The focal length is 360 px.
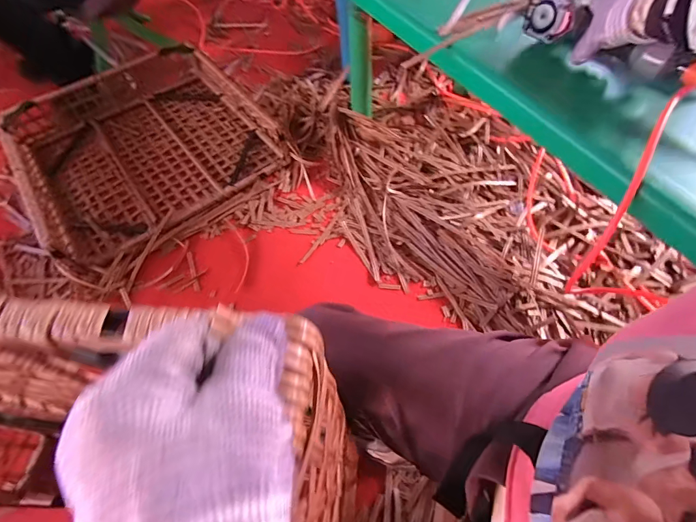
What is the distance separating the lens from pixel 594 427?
19.8cm

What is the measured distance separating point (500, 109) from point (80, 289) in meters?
0.986

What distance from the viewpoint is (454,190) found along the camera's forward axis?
1003 millimetres

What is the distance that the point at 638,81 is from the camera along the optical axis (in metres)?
0.483

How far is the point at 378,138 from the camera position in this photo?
3.662 ft

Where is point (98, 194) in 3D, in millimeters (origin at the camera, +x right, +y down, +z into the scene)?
(-743, -197, 1125)

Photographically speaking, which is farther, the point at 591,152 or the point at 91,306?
the point at 591,152

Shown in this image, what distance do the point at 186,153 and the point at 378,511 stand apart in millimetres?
1131

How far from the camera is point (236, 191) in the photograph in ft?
3.553

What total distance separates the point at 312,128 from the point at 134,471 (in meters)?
1.173

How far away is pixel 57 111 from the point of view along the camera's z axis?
1.242m

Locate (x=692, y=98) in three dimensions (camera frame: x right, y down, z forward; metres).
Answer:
(0.443, -0.209, 0.455)

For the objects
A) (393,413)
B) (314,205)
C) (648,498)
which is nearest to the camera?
(648,498)

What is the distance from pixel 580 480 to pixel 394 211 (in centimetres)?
86.1

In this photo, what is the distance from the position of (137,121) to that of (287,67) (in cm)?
58.3

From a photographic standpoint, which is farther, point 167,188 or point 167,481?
point 167,188

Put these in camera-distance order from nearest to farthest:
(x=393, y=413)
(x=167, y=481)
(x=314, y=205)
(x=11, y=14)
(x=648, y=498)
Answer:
(x=167, y=481)
(x=648, y=498)
(x=393, y=413)
(x=314, y=205)
(x=11, y=14)

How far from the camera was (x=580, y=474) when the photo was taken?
0.616 ft

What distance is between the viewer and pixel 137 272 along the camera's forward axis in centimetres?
95.5

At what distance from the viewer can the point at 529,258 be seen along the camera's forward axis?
86.5 cm

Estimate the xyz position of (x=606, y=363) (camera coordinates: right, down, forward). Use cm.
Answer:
(16.1, 6.4, 21.9)

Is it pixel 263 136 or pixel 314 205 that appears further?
pixel 263 136

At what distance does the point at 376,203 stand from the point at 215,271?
0.469m
